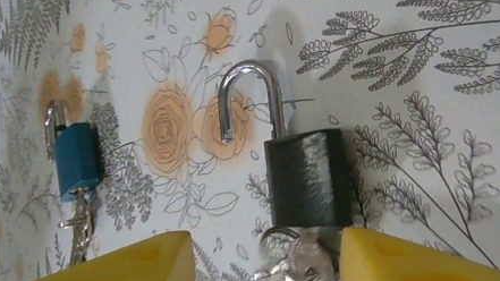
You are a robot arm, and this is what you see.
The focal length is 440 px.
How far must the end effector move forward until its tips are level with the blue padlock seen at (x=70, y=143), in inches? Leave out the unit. 5.5
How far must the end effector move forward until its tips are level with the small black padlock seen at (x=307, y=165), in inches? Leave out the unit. 1.5
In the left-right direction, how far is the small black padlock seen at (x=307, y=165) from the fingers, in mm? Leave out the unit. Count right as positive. +13
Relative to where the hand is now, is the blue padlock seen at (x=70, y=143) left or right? left
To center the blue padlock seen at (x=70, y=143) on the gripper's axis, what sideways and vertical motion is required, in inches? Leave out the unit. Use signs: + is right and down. -4.2, +2.5
